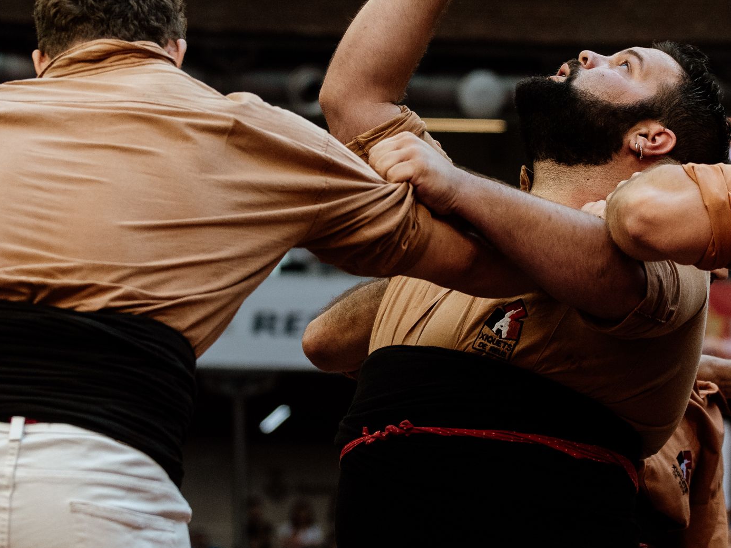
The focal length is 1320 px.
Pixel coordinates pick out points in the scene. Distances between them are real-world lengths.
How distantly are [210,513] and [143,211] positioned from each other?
14.4m

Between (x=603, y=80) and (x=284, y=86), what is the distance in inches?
357

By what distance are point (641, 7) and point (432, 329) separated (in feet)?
29.9

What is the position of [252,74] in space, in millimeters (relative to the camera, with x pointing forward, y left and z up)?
(11743, 998, 1769)

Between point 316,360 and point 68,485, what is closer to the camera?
point 68,485

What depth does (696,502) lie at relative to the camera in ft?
10.7

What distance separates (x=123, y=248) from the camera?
6.76 ft

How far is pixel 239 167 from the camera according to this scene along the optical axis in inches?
86.1

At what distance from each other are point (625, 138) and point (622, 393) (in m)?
0.55

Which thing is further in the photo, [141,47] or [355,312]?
[355,312]

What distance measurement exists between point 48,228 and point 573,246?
902 mm

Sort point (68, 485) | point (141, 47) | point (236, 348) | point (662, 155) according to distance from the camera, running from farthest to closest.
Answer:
1. point (236, 348)
2. point (662, 155)
3. point (141, 47)
4. point (68, 485)

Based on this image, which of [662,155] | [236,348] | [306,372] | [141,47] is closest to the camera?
[141,47]

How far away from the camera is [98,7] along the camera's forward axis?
2.33 meters

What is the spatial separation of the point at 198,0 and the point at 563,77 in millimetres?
9038

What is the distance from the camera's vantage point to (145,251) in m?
2.08

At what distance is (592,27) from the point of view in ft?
37.0

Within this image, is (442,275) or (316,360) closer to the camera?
(442,275)

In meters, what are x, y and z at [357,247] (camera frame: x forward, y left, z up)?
(2.32, 0.01, 0.05)

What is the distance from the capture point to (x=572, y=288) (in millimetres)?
2350

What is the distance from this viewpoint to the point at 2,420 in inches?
78.1

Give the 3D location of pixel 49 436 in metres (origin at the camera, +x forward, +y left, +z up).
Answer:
(1.97, 0.46, -0.23)

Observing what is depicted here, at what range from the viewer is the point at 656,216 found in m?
2.19
